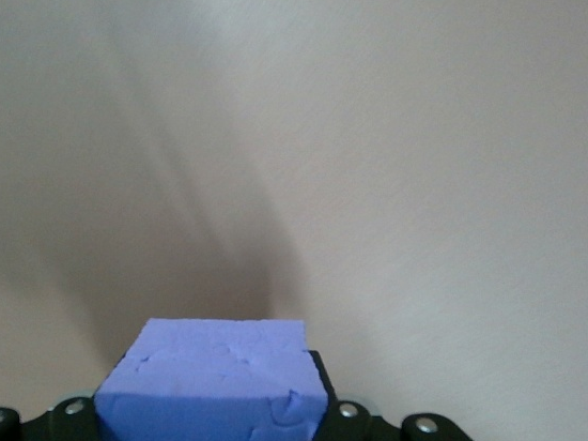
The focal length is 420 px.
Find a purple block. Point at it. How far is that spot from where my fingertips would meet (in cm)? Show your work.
Where the fingertips would meet: pixel (223, 383), depth ≈ 16.4 cm
Purple block: pixel (216, 398), depth ≈ 11.1 cm
Forward = object depth - fingertip depth = 11.1 - 16.4 = -5.3 cm
Right of the fingertips ≈ 0.2 cm
Down from the fingertips ≈ -1.6 cm
Distance = sqrt(forward^2 + right^2 + down^2) = sqrt((-5.3)^2 + 0.2^2 + (-1.6)^2) = 5.5 cm
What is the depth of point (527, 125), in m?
0.176
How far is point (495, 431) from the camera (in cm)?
19.0
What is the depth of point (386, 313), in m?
0.187
